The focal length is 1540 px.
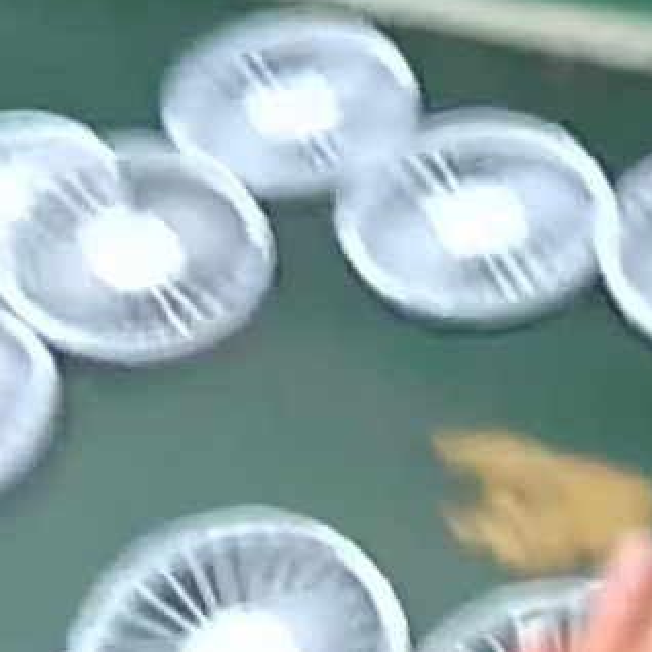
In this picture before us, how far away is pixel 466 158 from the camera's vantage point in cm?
53.9

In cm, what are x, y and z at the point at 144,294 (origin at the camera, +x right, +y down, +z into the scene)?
(-6.0, -1.0, 52.1)

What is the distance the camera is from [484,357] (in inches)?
19.91

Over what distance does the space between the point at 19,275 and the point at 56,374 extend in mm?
41

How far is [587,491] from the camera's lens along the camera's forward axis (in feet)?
1.441

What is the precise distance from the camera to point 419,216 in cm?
52.5

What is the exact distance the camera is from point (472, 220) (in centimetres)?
51.9

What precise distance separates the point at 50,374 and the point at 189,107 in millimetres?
128

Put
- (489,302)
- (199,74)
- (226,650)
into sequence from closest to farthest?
(226,650) → (489,302) → (199,74)

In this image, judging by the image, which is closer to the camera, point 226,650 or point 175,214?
point 226,650

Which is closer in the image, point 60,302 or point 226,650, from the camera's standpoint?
point 226,650

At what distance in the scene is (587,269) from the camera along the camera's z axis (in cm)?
49.8

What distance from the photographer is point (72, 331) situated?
51.0cm

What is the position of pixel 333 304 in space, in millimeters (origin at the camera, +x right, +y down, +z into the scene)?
(3, -7, 520)

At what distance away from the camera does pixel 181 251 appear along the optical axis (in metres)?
0.532

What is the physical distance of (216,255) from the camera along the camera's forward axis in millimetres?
531

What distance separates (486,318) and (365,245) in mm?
50

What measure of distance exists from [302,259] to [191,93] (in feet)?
0.304

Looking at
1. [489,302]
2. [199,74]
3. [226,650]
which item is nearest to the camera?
[226,650]

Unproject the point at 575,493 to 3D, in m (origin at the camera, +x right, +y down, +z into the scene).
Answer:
(0.072, 0.048, 0.440)

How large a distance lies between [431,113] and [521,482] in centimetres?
17.0

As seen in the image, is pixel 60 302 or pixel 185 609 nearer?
pixel 185 609

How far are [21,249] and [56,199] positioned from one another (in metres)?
0.027
